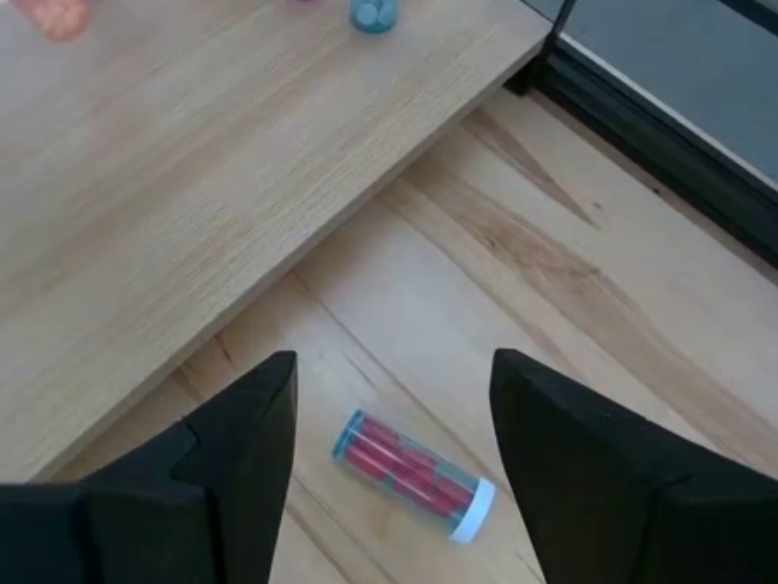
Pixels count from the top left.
**Test item: indicate whether the small vial located at (418, 476) is located left or right of the gripper.**
Right

**How far is the small vial located at (418, 476) beyond where the jaws currently end, along the gripper axis?**
3.3 inches

**vertical gripper-frame offset to the small vial located at (418, 476)?**
3.8 inches down

